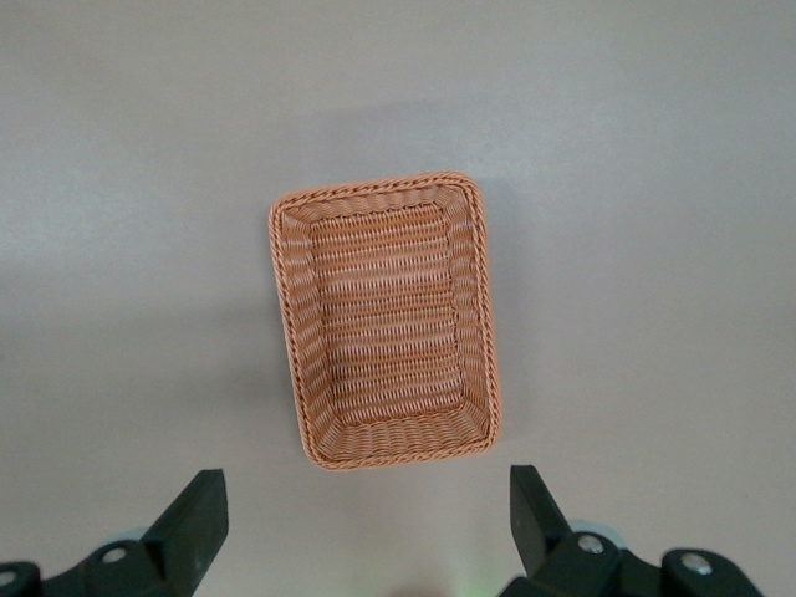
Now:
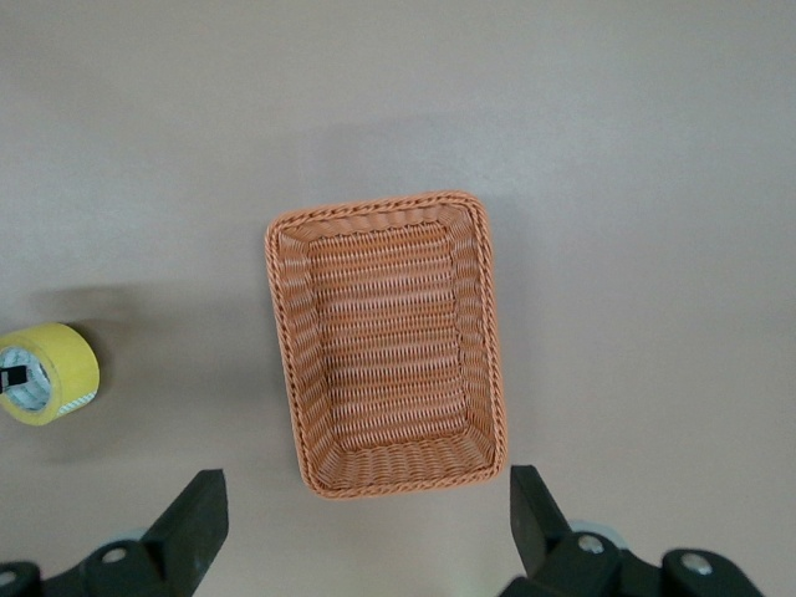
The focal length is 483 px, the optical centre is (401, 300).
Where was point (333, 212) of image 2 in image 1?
[334, 192]
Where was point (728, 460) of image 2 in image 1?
[713, 434]
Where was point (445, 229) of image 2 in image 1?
[442, 210]
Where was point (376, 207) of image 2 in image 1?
[375, 187]
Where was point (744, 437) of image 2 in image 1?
[729, 411]
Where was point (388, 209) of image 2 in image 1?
[387, 190]
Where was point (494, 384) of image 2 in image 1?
[489, 359]
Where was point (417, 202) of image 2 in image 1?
[414, 182]
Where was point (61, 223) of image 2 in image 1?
[71, 205]
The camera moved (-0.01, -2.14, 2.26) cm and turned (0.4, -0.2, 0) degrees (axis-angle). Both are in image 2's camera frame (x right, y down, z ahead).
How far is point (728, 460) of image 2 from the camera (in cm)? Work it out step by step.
In image 1: (713, 434)
Lens distortion: small
Without the rotation = (713, 434) rotated by (-0.4, 0.2, 0) degrees = (716, 438)
Shift in y = 438 − 460 = -22 px
Pixels from centre = 438 − 300 = 138 px
Depth = (focal length × move down − pixels from centre × move ahead) / shift = (483 × (-2.14) − 138 × 2.26) / (-22) = (-1033.62 − 311.88) / (-22) = -1345.5 / (-22) = 61.2 cm
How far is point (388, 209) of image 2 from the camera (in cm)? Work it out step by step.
In image 1: (387, 190)
Lens distortion: small
Without the rotation = (387, 190) rotated by (-0.4, 0.2, 0) degrees = (389, 194)
Shift in y = 194 − 209 = -15 px
Pixels from centre = 194 − 300 = -106 px
Depth = (focal length × move down − pixels from centre × move ahead) / shift = (483 × (-2.14) − (-106) × 2.26) / (-15) = (-1033.62 − (-239.56)) / (-15) = -794.06 / (-15) = 52.9 cm
